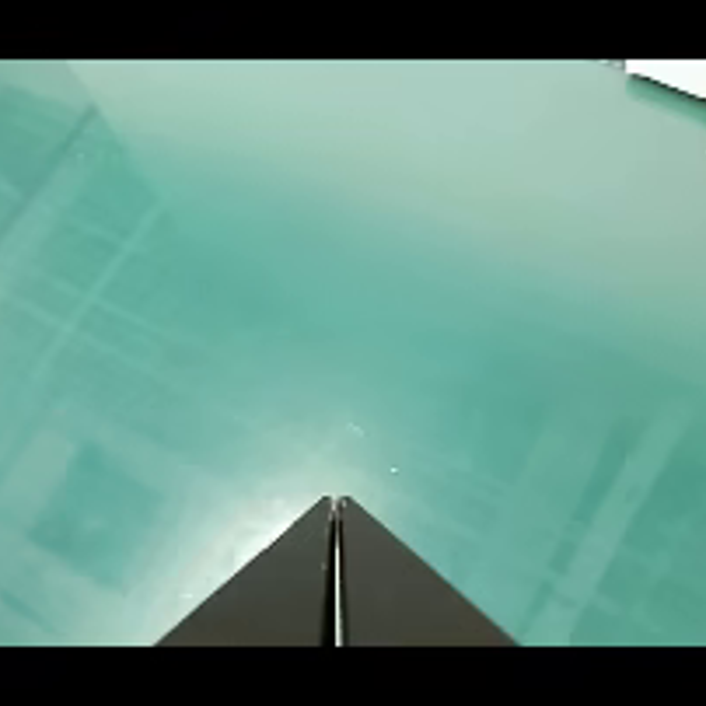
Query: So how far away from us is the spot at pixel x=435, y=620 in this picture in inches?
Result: ~4.3 inches.
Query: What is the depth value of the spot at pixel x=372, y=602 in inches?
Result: ~4.6 inches.
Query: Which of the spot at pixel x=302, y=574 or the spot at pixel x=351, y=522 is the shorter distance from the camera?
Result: The spot at pixel x=302, y=574.
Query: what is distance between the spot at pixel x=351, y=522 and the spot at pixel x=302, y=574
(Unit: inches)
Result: ~1.0 inches.
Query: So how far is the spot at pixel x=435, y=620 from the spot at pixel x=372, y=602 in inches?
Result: ~0.4 inches.
